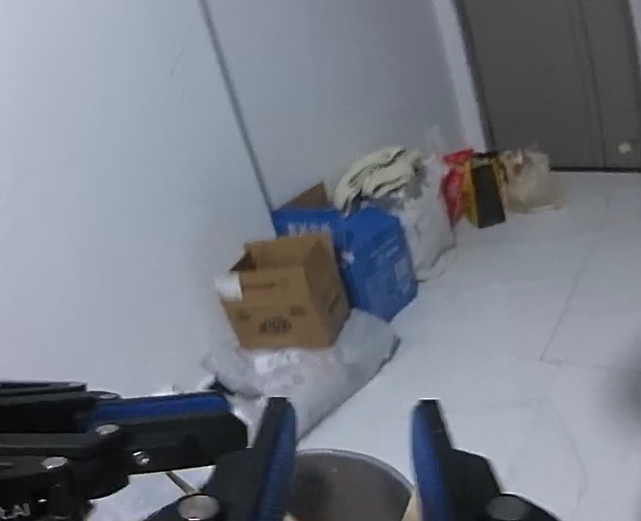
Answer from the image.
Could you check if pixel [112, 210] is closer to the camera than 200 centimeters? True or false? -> True.
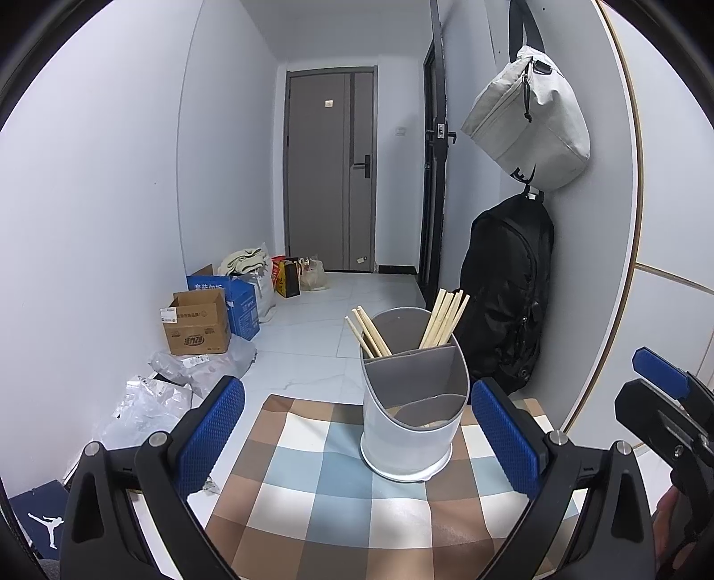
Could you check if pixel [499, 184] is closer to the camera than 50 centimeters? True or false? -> False.
